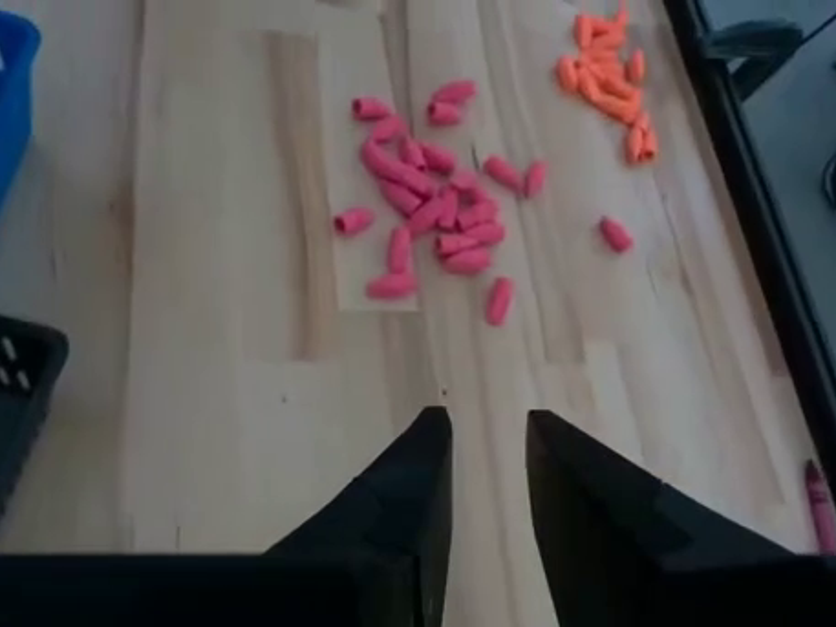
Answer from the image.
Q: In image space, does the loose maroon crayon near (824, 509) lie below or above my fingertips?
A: below
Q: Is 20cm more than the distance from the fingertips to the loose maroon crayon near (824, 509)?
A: no
